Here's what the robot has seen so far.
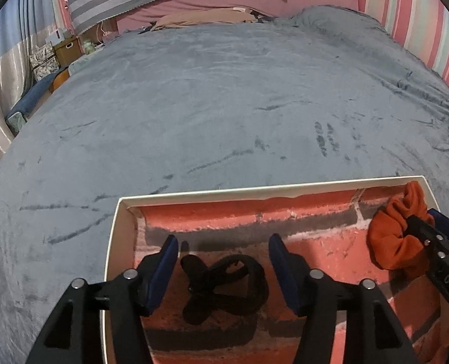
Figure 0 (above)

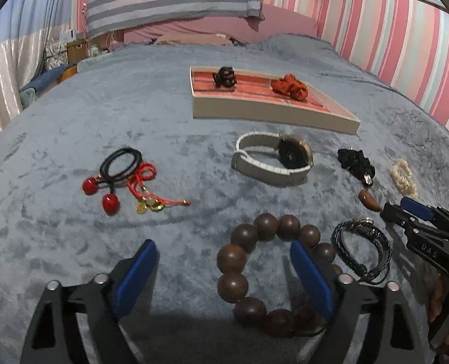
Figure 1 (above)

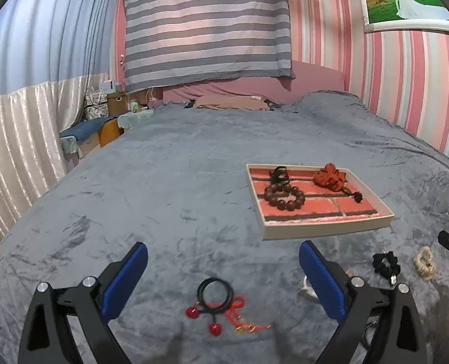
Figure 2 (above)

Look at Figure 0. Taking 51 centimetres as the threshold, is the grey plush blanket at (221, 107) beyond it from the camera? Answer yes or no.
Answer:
no
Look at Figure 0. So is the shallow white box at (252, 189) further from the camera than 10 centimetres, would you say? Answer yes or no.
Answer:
yes
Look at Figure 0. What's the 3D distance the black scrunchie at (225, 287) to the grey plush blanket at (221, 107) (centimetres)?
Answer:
22.1
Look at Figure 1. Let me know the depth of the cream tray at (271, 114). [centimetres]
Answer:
27.1
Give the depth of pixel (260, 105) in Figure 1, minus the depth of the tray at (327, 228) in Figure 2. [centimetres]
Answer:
-4.0
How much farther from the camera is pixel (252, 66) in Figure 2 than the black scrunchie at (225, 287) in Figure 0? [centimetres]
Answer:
152.1
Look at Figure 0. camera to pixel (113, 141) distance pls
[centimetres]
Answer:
22.1
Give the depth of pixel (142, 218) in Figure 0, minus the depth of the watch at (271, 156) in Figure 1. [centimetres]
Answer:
-6.6
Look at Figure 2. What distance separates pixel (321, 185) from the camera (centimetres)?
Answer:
47.0
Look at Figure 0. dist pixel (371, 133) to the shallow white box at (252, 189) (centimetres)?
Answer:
24.4
